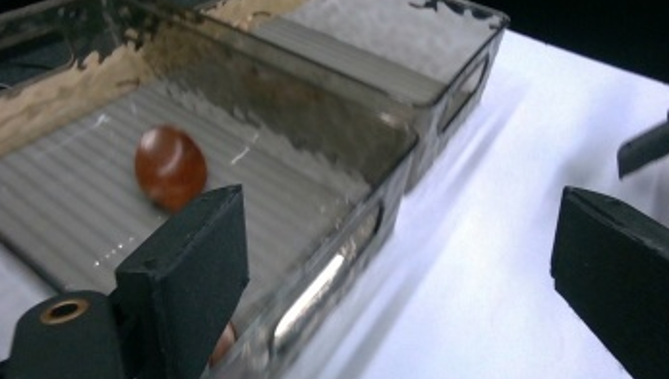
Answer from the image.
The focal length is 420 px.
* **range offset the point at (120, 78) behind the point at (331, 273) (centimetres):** 15
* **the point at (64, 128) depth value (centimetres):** 31
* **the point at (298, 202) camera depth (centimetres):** 27
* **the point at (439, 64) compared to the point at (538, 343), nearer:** point at (538, 343)
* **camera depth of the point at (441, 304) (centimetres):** 23
